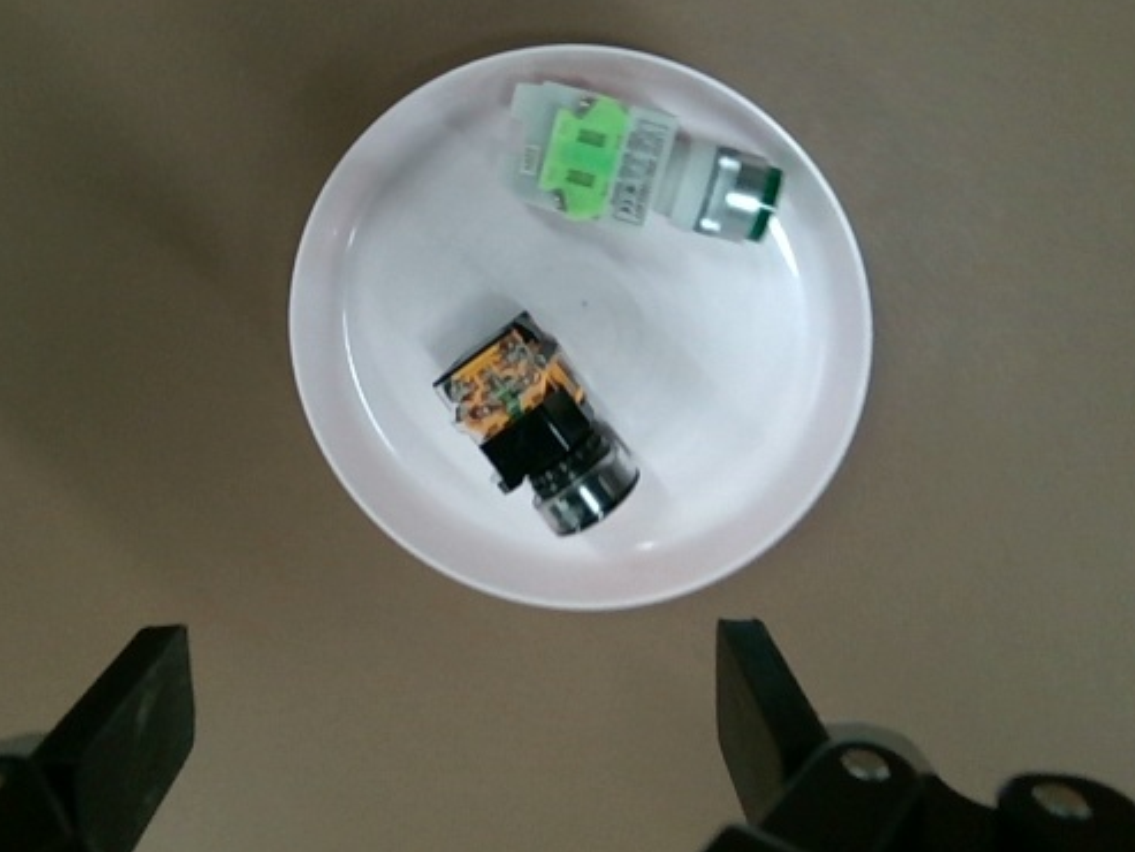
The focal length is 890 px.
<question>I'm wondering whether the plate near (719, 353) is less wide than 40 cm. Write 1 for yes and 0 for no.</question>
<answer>1</answer>
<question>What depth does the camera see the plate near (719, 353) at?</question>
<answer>Approx. 11.5 in</answer>
